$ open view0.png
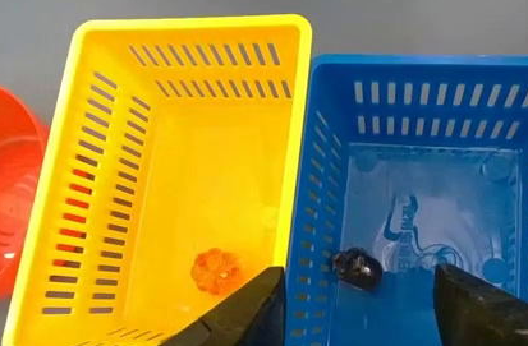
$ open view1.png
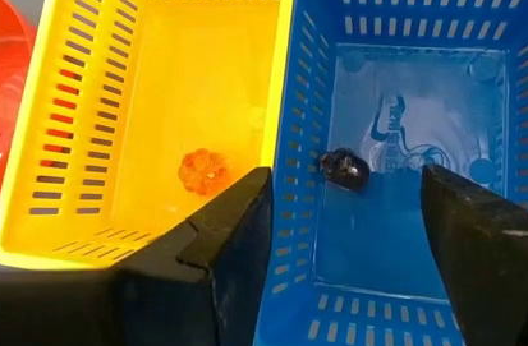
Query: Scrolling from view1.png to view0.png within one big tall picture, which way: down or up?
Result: Up
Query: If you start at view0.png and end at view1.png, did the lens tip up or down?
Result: Down
